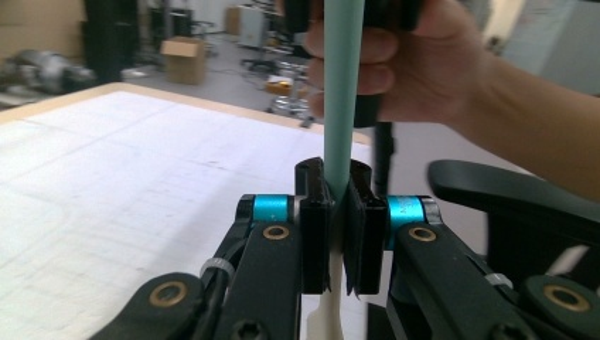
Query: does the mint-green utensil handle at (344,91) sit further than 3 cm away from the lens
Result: Yes.
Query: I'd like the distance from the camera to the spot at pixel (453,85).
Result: 20.5 cm.
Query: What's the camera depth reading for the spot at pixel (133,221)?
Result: 29.1 cm.
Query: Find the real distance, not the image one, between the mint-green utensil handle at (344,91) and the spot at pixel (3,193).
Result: 37.6 cm.
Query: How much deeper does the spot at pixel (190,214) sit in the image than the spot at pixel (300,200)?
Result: 23.1 cm.
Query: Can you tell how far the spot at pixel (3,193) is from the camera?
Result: 29.9 cm.
